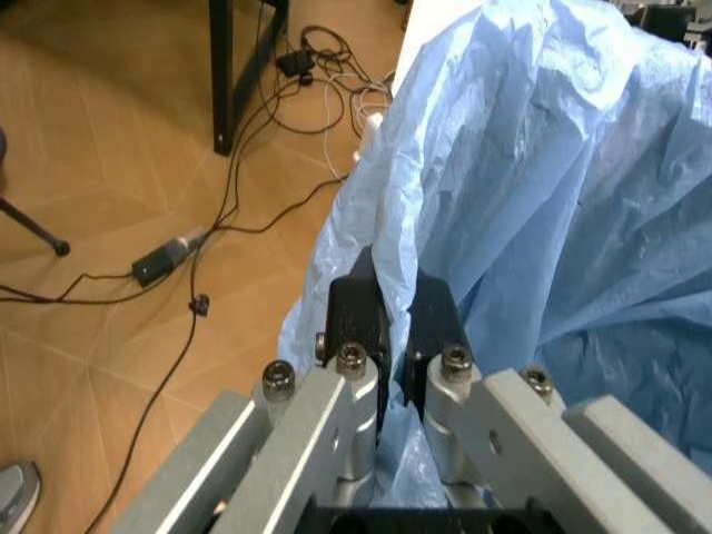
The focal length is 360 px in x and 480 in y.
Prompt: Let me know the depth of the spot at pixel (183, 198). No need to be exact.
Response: 114 cm

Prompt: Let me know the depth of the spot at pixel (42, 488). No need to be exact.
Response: 73 cm

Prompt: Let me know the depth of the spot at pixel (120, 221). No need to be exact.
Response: 104 cm

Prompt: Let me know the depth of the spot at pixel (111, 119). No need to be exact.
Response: 120 cm

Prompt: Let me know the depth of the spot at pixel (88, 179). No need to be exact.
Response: 108 cm

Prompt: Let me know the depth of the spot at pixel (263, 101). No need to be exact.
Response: 144 cm

